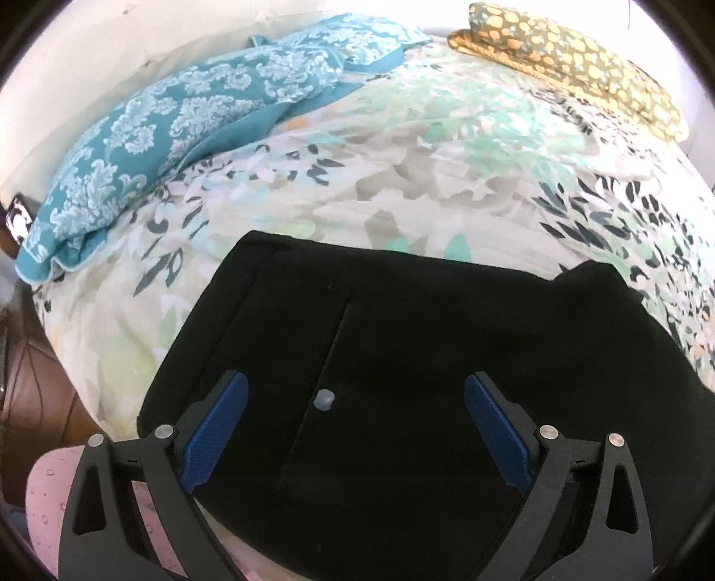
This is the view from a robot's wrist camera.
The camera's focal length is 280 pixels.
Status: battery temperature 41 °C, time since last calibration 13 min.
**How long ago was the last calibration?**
13 min

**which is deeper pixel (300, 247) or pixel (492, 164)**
Pixel (492, 164).

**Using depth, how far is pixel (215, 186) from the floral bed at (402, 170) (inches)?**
Around 9 inches.

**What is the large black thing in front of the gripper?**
It is a piece of black fabric, possibly a garment, spread out on the bed.

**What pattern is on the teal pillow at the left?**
It has a pale, ornate floral pattern.

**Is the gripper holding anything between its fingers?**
It seems to be over or on the black cloth, with no clear grasp visible.

